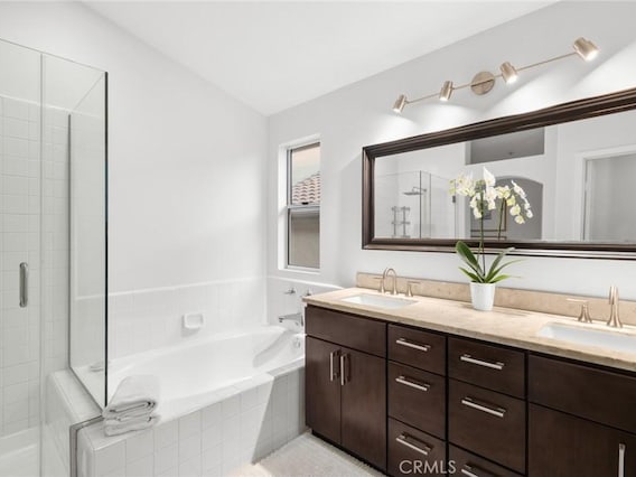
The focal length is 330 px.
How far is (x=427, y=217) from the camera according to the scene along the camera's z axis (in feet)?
6.96

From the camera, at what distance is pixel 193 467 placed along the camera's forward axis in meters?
1.66

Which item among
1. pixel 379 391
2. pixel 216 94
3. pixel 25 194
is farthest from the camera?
pixel 216 94

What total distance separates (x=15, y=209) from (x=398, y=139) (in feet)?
7.87

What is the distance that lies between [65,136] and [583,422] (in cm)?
297

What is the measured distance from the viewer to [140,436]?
150 cm

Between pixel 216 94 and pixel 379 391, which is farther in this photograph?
pixel 216 94

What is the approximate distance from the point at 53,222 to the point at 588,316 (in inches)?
118

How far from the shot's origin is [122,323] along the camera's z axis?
2423 mm

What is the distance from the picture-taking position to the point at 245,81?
279 centimetres

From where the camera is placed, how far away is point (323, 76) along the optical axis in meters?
2.55

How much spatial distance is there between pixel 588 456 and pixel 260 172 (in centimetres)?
299

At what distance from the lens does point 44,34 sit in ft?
6.96

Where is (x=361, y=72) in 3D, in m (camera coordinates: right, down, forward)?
(0.32, -1.23, 2.41)

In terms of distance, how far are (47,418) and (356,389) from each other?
6.16 feet

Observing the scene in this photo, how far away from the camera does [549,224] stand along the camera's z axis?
161 cm

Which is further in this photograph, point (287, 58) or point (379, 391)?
point (287, 58)

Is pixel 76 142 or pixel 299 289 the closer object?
pixel 76 142

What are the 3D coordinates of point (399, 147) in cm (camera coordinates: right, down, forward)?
(57, -63, 225)

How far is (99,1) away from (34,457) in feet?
9.34

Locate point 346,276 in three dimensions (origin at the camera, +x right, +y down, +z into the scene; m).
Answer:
(0.24, 0.30, 2.63)

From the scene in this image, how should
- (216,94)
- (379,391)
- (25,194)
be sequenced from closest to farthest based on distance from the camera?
(379,391) < (25,194) < (216,94)

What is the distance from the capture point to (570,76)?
61.1 inches
